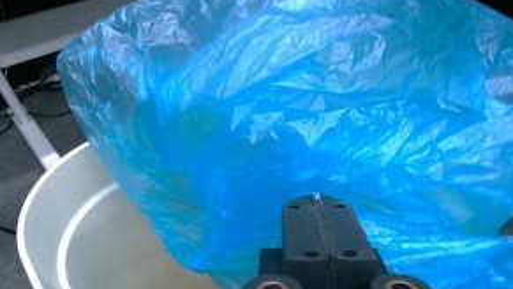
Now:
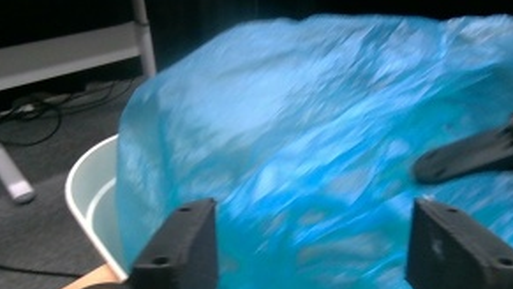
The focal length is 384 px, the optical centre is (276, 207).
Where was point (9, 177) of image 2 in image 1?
[41, 148]
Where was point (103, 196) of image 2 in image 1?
[82, 218]
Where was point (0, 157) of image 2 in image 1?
[31, 129]
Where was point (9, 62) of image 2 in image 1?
[32, 30]
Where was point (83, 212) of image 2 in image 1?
[48, 249]
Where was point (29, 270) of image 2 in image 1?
hidden
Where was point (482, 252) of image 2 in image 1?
on the gripper
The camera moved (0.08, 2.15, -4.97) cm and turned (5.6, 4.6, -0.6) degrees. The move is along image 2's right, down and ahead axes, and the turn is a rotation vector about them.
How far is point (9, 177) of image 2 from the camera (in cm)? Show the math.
In image 1: (41, 148)
Lens distortion: small
With the camera's turn undone = (41, 148) rotated by (-5.6, -4.6, 0.6) degrees = (0, 181)
Disparity in x = 0 - 9 = -9 px, too small to triangulate
Estimated depth ~ 143.0 cm
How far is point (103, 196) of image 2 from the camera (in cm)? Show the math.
In image 1: (82, 218)
Lens distortion: small
With the camera's turn undone = (82, 218) rotated by (-5.6, -4.6, 0.6) degrees = (40, 255)
Disparity in x = 40 - 103 = -63 px
Pixels from centre = 40 - 276 = -236 px
Depth = (focal length * move right - pixels from centre * move ahead) / disparity = (384 * 0.08 - (-236) * (-4.97)) / (-63) = (30.72 - 1172.92) / (-63) = -1142.2 / (-63) = 18.1 cm
